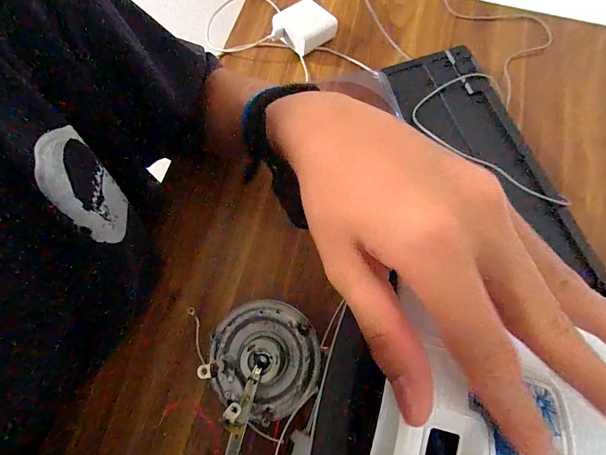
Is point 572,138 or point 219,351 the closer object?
point 219,351

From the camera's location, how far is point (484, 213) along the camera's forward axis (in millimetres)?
112

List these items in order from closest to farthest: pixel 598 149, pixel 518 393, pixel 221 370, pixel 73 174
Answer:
pixel 518 393 < pixel 73 174 < pixel 221 370 < pixel 598 149

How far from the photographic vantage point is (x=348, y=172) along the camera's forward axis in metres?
0.146

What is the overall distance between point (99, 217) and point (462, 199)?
0.240 meters

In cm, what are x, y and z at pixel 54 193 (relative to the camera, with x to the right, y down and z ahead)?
(-16.1, -2.2, 21.0)

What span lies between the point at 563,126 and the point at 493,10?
0.208 meters

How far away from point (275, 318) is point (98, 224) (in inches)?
7.09

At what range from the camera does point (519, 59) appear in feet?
1.538

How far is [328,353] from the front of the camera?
33.1 cm

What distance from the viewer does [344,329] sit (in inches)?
13.09

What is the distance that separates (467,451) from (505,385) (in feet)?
0.129

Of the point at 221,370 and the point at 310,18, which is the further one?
the point at 310,18

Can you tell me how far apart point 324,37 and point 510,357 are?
0.461m

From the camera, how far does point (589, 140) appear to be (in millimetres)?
428

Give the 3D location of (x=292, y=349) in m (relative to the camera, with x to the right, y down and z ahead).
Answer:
(-0.011, 0.124, 0.328)

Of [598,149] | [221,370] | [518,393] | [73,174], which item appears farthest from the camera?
[598,149]

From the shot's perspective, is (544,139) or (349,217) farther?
(544,139)

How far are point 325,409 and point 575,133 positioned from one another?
476 mm

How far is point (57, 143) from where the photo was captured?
0.209m

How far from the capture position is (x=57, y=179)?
20.8 centimetres

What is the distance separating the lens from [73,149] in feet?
0.715

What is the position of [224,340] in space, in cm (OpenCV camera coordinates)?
(-7.8, 11.3, 32.3)
